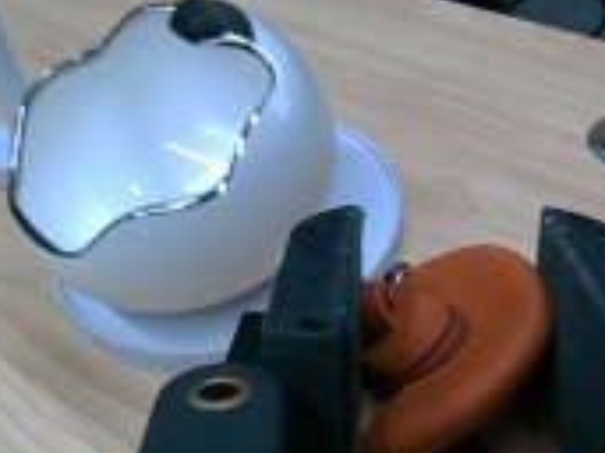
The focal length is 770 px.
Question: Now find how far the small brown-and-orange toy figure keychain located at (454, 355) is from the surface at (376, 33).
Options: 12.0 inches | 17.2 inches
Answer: 17.2 inches

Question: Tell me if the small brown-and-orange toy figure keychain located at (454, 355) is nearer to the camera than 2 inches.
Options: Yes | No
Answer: No

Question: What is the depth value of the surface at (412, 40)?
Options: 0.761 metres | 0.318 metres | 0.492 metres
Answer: 0.492 metres

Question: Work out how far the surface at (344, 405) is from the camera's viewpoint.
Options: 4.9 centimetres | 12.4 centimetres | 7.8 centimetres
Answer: 7.8 centimetres

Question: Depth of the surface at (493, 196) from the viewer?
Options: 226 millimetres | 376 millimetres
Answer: 376 millimetres

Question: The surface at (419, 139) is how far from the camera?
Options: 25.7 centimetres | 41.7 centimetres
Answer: 41.7 centimetres

